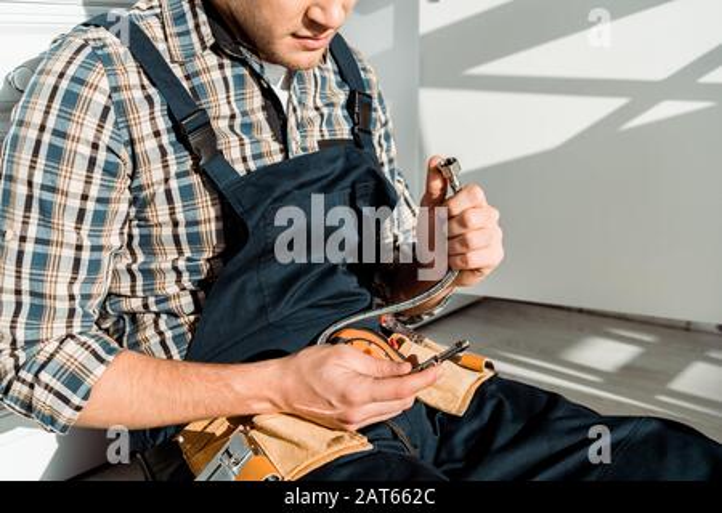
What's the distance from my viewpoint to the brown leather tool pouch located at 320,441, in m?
Depth: 1.256 m.
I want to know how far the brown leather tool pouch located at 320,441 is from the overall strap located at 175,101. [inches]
approx 15.1 in
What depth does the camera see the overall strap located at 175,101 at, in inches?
Around 51.3 in.
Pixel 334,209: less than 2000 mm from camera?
Yes.
